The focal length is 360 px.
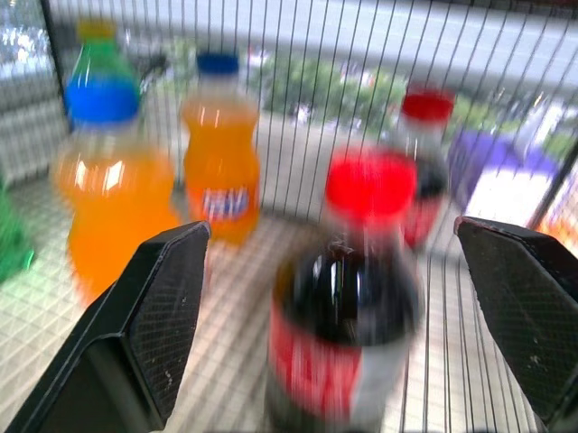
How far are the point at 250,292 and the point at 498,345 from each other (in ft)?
0.714

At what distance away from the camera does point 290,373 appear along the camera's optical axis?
6.03 inches

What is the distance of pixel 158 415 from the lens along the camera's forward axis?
67 mm

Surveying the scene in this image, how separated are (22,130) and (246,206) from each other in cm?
30.1

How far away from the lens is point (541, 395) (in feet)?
0.225

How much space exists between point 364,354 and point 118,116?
0.495 ft

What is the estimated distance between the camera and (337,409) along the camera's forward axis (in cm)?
14.8

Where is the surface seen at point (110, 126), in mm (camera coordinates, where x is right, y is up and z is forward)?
(-82, 42, 167)

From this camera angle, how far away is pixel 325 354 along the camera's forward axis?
13.2 centimetres

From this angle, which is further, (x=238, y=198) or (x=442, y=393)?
(x=238, y=198)

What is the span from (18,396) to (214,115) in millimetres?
215

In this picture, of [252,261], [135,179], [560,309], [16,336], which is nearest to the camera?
[560,309]

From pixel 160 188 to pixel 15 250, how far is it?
0.186 meters

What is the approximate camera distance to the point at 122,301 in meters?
0.062

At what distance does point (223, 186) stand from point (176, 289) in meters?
0.236

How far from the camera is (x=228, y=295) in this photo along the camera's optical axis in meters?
0.279

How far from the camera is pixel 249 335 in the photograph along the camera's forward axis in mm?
251

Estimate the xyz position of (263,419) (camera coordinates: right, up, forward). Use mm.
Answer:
(-12, -116, 201)

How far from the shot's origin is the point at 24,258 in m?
0.295

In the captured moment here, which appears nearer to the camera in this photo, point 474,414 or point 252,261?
point 474,414

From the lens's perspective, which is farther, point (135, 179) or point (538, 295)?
point (135, 179)

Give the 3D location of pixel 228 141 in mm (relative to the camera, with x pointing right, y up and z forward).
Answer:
(-45, 59, 283)

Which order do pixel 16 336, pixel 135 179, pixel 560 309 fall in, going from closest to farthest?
pixel 560 309
pixel 135 179
pixel 16 336
